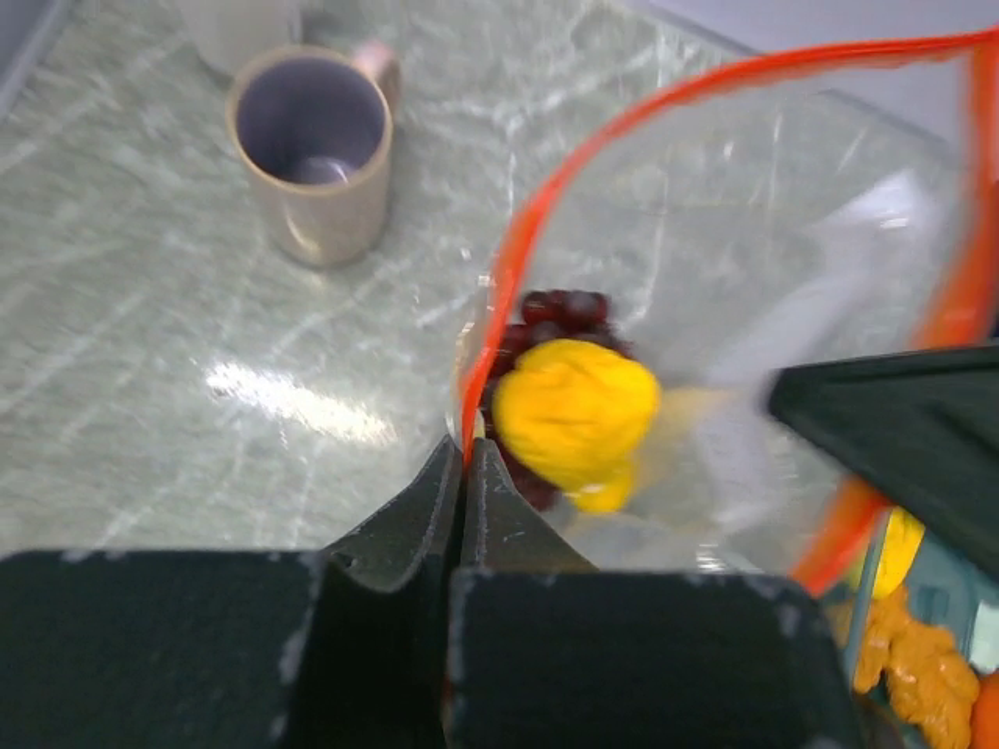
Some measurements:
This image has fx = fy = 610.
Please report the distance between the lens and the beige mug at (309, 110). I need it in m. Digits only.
0.370
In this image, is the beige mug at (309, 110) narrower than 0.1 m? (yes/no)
yes
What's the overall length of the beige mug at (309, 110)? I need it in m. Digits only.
0.139
